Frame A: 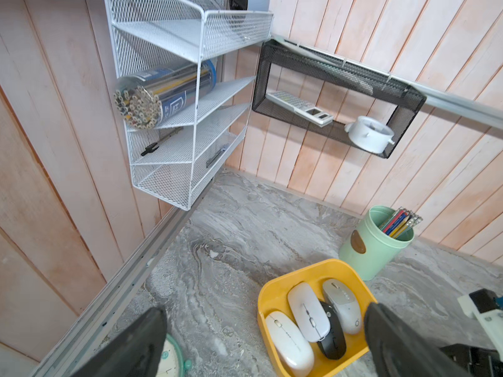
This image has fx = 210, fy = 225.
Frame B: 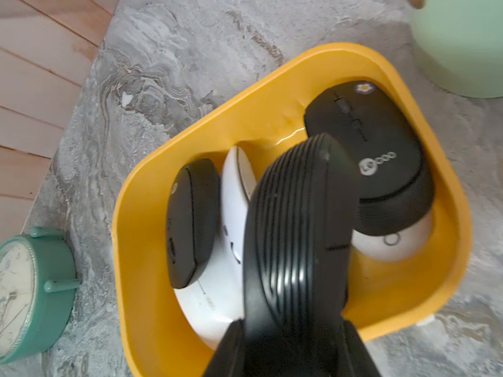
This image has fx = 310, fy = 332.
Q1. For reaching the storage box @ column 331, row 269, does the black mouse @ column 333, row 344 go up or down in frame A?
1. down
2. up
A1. 2

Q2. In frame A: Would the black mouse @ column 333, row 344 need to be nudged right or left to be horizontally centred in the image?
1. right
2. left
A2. 2

